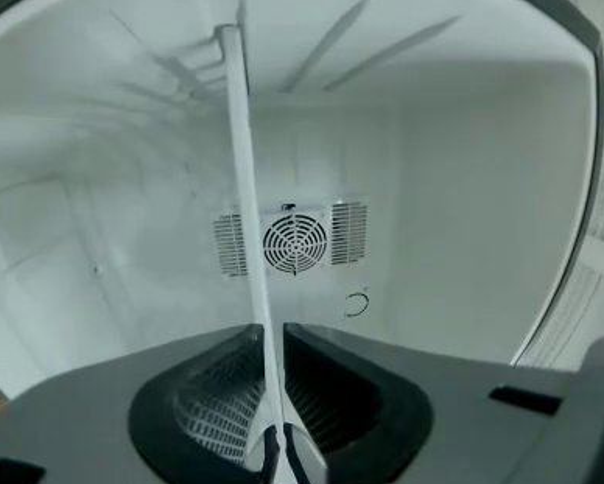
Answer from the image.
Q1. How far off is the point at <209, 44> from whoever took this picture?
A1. 74mm

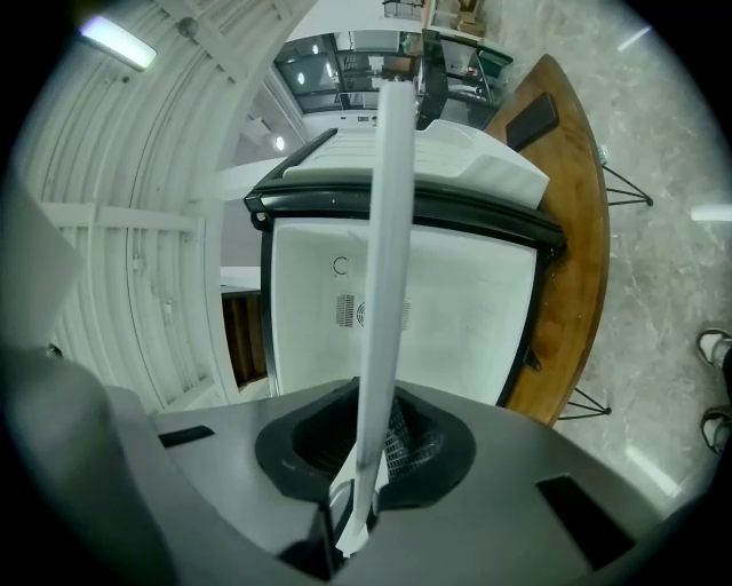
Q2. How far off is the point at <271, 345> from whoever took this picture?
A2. 259mm

